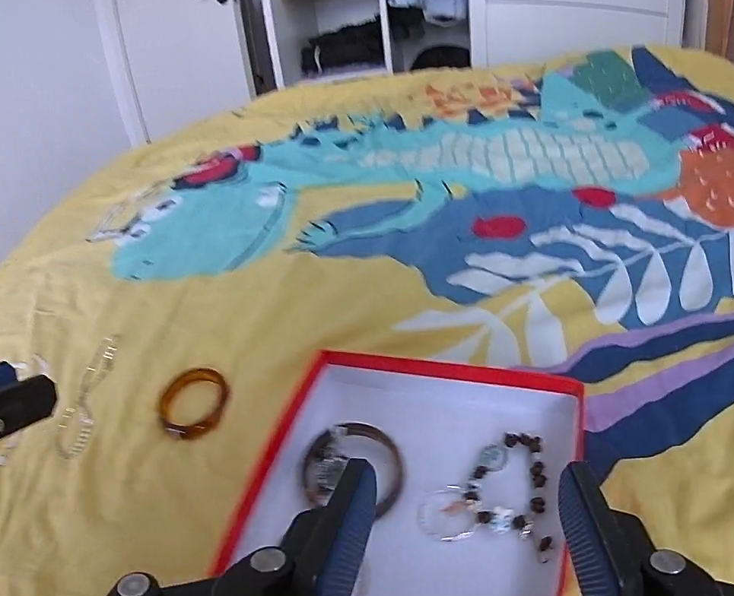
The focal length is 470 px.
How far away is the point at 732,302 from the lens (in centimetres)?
34.4

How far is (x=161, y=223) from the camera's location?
741mm

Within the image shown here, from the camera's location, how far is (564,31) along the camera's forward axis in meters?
1.282

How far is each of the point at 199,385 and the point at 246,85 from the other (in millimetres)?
1832

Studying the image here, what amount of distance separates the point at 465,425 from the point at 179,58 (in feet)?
7.447

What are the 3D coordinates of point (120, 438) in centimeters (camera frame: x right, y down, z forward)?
(-24.4, 12.3, 39.4)

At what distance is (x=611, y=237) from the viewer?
46.8 cm

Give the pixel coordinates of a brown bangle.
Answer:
[392, 454]

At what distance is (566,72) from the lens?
953 mm

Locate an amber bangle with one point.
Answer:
(195, 408)

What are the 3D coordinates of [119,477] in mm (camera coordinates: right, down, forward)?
(-232, 149, 358)

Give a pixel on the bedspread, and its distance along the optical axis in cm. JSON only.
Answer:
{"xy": [609, 229], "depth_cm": 47.9}

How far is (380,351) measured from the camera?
15.73 inches

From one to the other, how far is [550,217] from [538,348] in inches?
8.59

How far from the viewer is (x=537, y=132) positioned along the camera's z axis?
727mm

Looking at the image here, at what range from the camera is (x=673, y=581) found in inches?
2.15

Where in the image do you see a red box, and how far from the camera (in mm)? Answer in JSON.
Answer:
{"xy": [575, 442], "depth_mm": 269}

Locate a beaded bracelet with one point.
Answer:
(533, 473)

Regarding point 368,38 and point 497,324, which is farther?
point 368,38

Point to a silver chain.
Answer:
(84,404)

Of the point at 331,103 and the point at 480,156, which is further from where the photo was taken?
the point at 331,103

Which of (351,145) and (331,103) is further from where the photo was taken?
(331,103)

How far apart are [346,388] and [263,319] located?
0.141m
